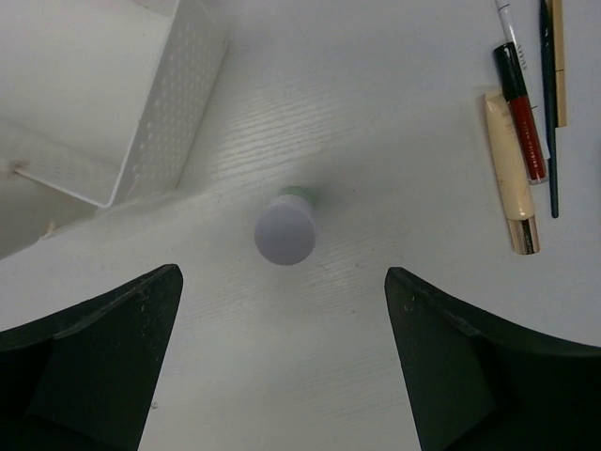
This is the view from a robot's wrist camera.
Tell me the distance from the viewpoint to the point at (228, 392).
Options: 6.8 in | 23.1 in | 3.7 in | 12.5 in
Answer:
12.5 in
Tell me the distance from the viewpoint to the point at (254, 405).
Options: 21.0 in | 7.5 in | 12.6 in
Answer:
12.6 in
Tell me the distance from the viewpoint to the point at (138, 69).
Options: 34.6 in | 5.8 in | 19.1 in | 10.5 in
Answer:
10.5 in
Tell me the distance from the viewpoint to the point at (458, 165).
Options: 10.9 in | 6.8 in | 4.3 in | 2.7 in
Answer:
10.9 in
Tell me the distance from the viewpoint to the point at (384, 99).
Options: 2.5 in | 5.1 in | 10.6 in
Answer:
10.6 in
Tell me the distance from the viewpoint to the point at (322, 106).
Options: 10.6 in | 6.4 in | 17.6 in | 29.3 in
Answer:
10.6 in
